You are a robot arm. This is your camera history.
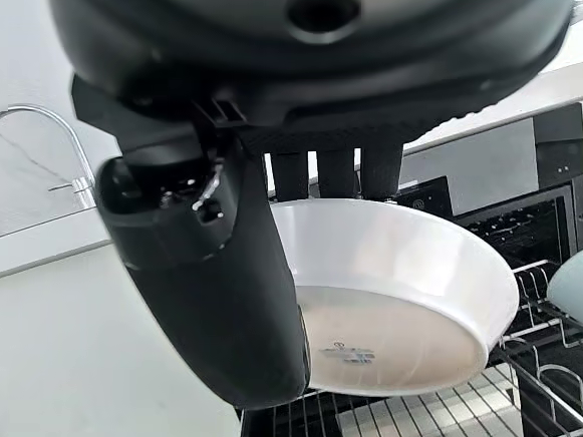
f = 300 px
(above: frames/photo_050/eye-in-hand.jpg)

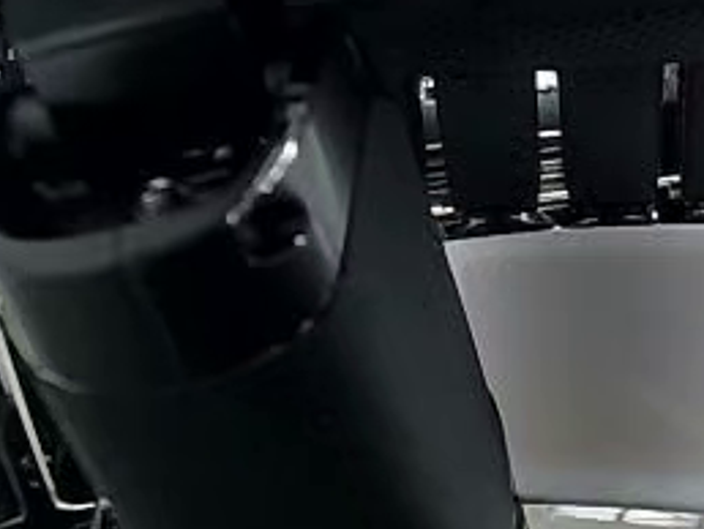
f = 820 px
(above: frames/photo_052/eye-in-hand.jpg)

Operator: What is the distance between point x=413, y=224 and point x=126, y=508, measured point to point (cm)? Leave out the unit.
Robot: 3.3
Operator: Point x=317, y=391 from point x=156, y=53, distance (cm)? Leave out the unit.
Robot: 2.6
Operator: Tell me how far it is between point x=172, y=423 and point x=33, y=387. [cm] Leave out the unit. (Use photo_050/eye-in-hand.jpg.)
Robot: 20.5
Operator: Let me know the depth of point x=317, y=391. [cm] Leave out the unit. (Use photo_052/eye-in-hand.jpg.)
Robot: 6.4
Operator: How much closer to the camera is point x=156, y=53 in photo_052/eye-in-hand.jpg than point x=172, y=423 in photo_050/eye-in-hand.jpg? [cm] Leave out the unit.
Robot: 37.6
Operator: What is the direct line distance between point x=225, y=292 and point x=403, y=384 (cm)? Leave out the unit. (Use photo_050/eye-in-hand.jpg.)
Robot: 19.4
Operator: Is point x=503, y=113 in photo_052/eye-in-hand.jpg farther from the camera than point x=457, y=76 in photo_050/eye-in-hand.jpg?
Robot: yes
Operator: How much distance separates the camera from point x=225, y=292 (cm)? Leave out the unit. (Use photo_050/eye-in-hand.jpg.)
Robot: 7.0
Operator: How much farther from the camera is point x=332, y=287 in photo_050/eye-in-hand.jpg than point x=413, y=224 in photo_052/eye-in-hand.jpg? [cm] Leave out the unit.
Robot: 5.2
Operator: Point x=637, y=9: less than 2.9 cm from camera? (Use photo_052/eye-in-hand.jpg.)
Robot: no
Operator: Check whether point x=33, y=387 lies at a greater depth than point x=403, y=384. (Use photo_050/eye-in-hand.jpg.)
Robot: yes
